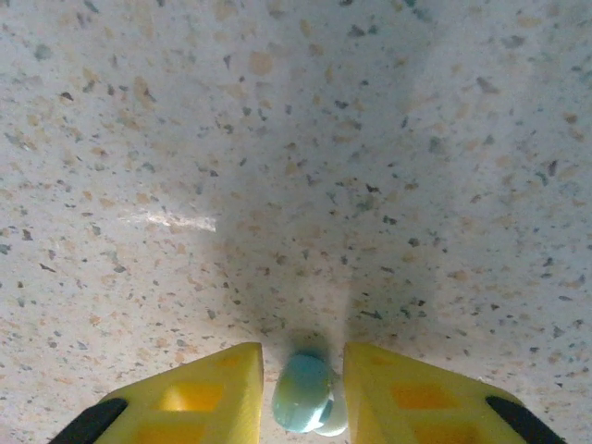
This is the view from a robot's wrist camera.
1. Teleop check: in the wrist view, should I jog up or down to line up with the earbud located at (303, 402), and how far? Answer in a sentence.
Moving 0.005 m down aligns it.
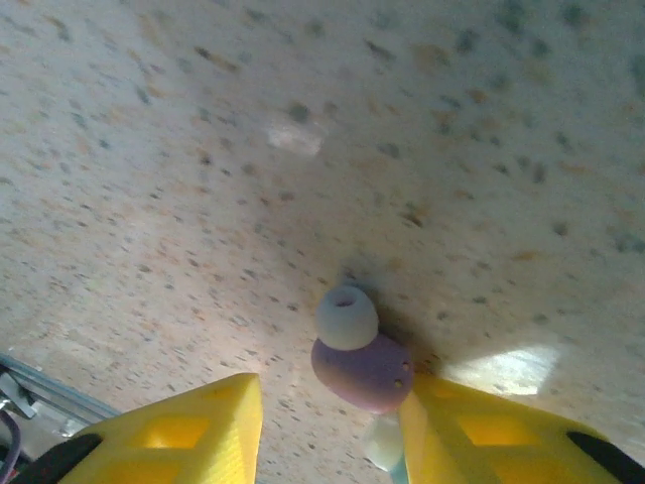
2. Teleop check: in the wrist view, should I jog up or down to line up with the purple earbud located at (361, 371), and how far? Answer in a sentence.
Moving 0.017 m up aligns it.
